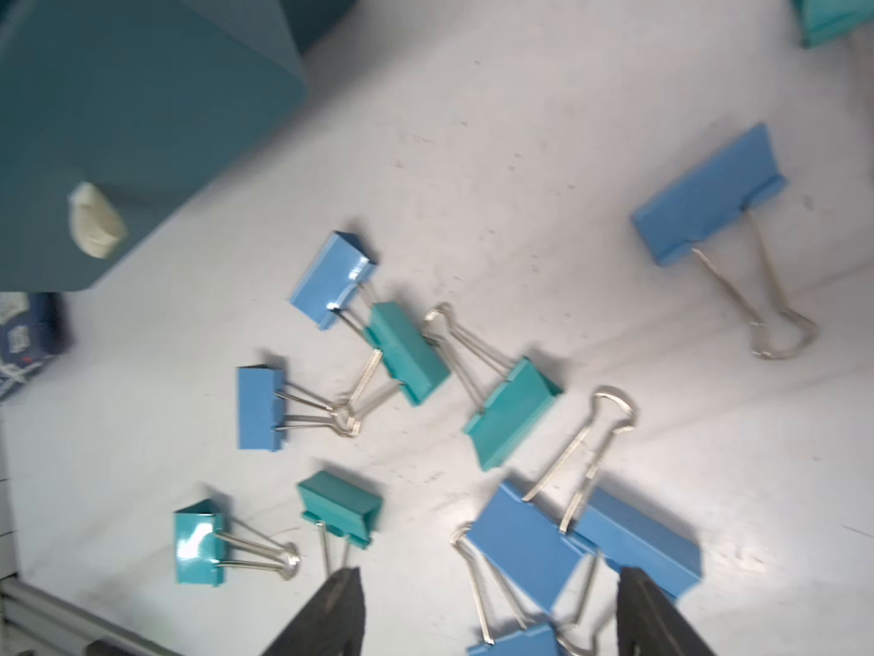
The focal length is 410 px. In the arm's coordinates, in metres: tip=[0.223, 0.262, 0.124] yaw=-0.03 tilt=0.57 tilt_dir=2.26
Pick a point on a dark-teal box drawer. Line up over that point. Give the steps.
Dark-teal box drawer: pixel (76, 148)
Going straight down, the gripper lands at: (582, 461)
Offset right in the image ≈ -0.145 m
Offset up in the image ≈ 0.113 m
Image right, in the arm's axes = (cos(yaw), sin(yaw)) = (cos(-0.03), sin(-0.03)) = (1.000, -0.030)
Image up, in the arm's axes = (-sin(yaw), cos(yaw)) = (0.030, 1.000)
Move = offset right × image right + offset up × image up = -0.145 × (1.000, -0.030) + 0.113 × (0.030, 1.000) = (-0.142, 0.117) m
Goal = tip + move = (0.223, 0.262) + (-0.142, 0.117) = (0.081, 0.379) m
Distance to move = √((-0.142)² + 0.117²) = 0.184 m
Already lined up (within 0.02 m)? 0.184 ≥ 0.02, so no
